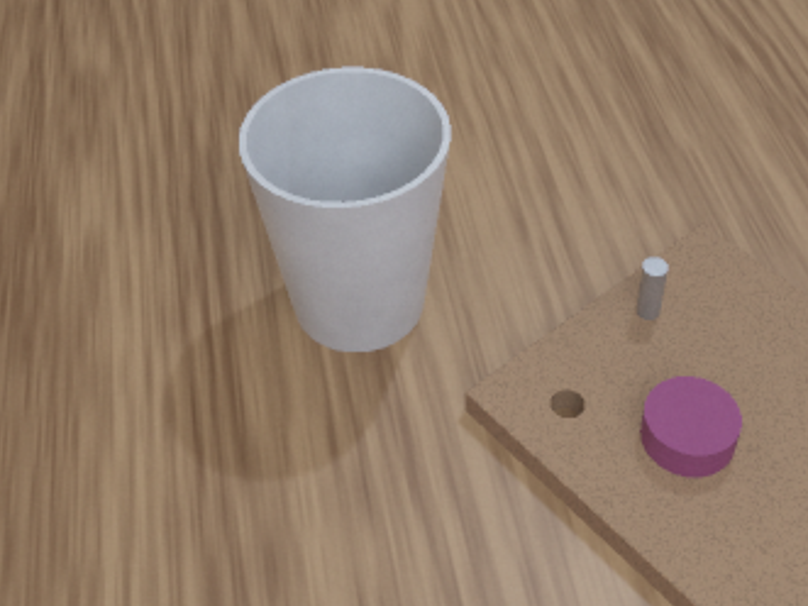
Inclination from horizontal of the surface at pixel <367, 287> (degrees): 83
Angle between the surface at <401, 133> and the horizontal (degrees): 83
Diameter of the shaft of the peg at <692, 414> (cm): 4
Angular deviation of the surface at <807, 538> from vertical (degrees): 90
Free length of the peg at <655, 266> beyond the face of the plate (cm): 3
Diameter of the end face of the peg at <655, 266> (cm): 1
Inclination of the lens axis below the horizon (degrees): 49
